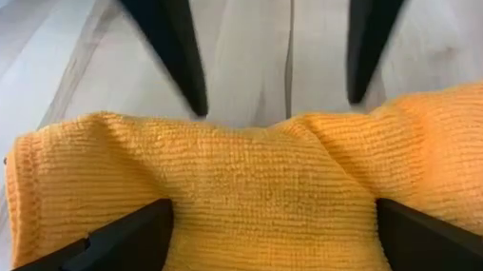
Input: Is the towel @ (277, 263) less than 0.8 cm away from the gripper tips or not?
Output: No.
